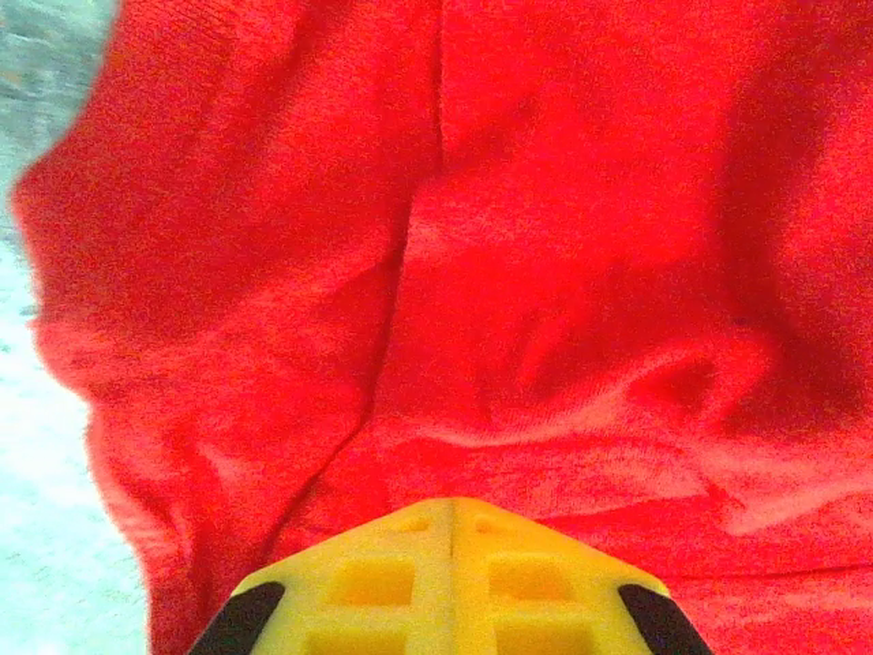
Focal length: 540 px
(1) Give the vertical distance between the gripper's pointing direction and the red t-shirt at column 546, row 273 in the hand-mounted camera view. [inches] Digits only. Use signs: + is down.
Solution: -1.3
(2) Relative to my gripper, is the red t-shirt at column 546, row 273 on the left or the right?
Solution: right
(3) What's the along-axis gap between the gripper tips and the red t-shirt at column 546, row 273? [inches] Digits only.
Solution: 1.6
